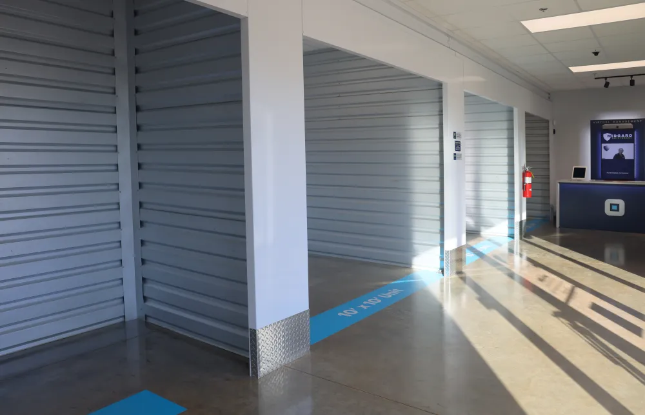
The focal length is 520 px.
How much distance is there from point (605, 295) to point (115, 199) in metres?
5.32

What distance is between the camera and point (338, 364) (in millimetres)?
3963

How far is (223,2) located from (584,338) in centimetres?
393

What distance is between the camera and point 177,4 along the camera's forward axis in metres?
4.39

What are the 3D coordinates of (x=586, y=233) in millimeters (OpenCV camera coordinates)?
(5305, 518, 10445)

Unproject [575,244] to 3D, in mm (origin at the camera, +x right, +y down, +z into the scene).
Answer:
(4446, 646, 9133)

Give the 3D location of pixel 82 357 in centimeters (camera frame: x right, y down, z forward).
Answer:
(-190, 119, 413)

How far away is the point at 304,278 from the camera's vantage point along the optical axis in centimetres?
418

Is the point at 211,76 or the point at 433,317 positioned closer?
the point at 211,76

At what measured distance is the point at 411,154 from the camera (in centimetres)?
727

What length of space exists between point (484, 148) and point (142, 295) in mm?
7500

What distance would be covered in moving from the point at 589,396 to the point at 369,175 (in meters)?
4.85

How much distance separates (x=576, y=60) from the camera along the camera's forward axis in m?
9.07

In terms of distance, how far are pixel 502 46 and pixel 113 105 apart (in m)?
5.51

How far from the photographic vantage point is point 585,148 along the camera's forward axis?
13.2 metres

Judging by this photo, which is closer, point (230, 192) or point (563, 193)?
point (230, 192)

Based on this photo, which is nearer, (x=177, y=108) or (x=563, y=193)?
(x=177, y=108)

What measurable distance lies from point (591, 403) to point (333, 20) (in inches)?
137

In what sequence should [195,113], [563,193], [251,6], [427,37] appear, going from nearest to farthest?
[251,6]
[195,113]
[427,37]
[563,193]

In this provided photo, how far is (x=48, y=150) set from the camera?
4492mm

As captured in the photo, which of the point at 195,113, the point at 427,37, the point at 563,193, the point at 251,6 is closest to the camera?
the point at 251,6

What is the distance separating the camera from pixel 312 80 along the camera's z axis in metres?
8.30

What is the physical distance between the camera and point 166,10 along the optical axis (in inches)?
178
